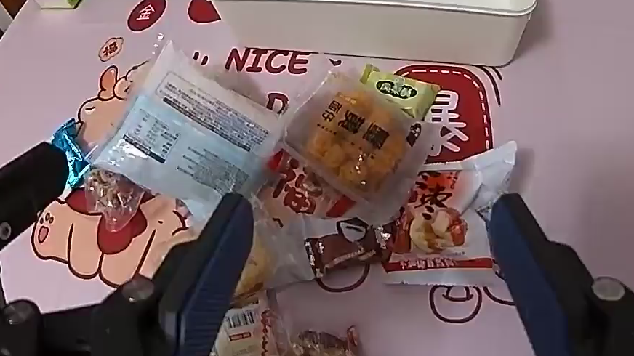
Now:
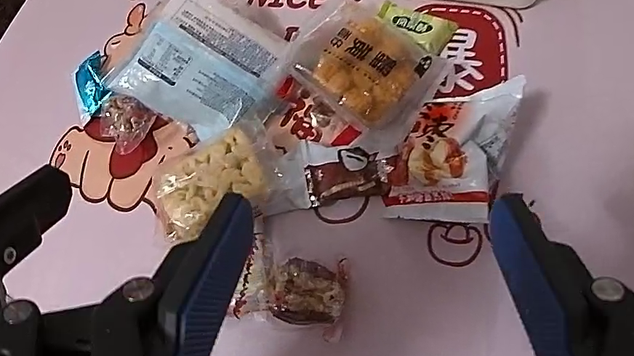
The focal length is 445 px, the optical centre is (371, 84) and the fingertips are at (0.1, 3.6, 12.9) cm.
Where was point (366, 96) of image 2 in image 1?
[360, 168]
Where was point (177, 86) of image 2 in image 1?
[166, 163]
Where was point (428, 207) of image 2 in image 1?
[432, 273]
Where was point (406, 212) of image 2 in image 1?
[410, 278]
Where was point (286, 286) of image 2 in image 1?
out of view
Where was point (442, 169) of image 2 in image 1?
[444, 238]
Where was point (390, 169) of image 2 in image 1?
[388, 236]
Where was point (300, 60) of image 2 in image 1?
[293, 135]
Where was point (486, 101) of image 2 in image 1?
[480, 169]
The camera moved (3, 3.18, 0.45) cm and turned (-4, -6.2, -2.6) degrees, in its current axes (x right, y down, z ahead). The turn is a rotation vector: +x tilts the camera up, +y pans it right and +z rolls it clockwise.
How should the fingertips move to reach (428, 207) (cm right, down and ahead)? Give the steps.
Match in image 1: (432, 273)
Lens distortion: large, but it mostly cancels out here
Corrected for the turn = (432, 273) rotated by (4, 6.2, 2.6) degrees = (472, 244)
Shift in x = 472 - 428 = 44 px
Pixels from centre = 472 - 371 = 101 px
Depth = (focal length * move right - pixels from centre * move ahead) / shift = (445 * 3 - 101 * 0.45) / 44 = (1335 - 45.45) / 44 = 1289.55 / 44 = 29.3 cm
Right of the camera: about 3.9 cm
Down from the camera: about 8.4 cm
From the fingertips = (right, down, depth) - fingertips = (3.9, 8.4, 29.3) - (0.1, 3.6, 12.9) = (3.8, 4.8, 16.4) cm
Would closing now pinch that exact spot? no
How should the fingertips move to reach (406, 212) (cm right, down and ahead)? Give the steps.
Match in image 1: (410, 278)
Lens distortion: large, but it mostly cancels out here
Corrected for the turn = (410, 278) rotated by (4, 6.2, 2.6) degrees = (449, 247)
Shift in x = 449 - 406 = 43 px
Pixels from centre = 449 - 371 = 78 px
Depth = (focal length * move right - pixels from centre * move ahead) / shift = (445 * 3 - 78 * 0.45) / 43 = (1335 - 35.1) / 43 = 1299.9 / 43 = 30.2 cm
Right of the camera: about 2.5 cm
Down from the camera: about 9.0 cm
From the fingertips = (right, down, depth) - fingertips = (2.5, 9.0, 30.2) - (0.1, 3.6, 12.9) = (2.4, 5.4, 17.3) cm
Would closing now pinch that exact spot? no
